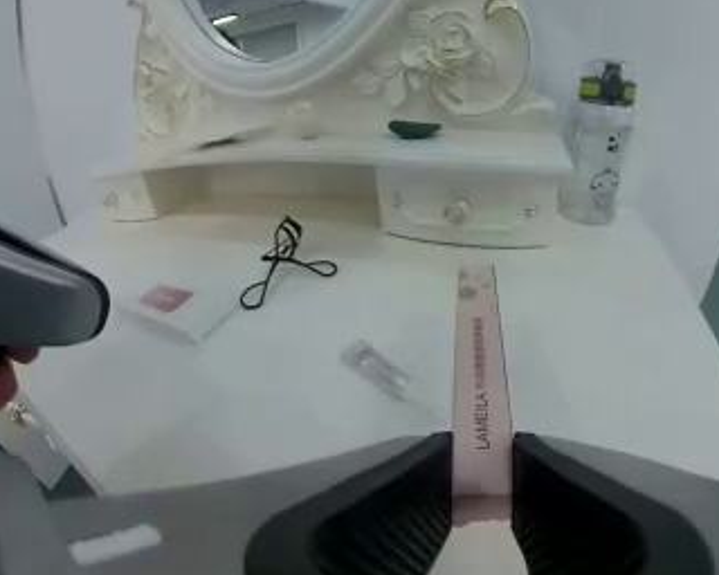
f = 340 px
**Question:** Out of the surface at (623, 427) and the surface at (194, 412), which one is the farther away? Answer in JSON.
**Answer:** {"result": "surface at (194, 412)"}

**Question:** Now determine: the surface at (315, 221) or the surface at (558, 102), which is farther from the camera? Answer in JSON.
**Answer:** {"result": "surface at (315, 221)"}

**Question:** I'd like the distance from the camera to the surface at (522, 212). (in millimeters) Answer in JSON.
**Answer:** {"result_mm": 264}

**Question:** Tell me the distance from the viewpoint to the surface at (466, 111). (in millimeters) Answer in JSON.
**Answer:** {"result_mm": 337}

**Question:** Estimate depth: the surface at (567, 93). (in millimeters) Answer in JSON.
**Answer:** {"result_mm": 287}

**Question:** What's the straight distance from the surface at (522, 212) over to the surface at (558, 102)? (in millimeters) Answer in JSON.
**Answer:** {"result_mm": 159}

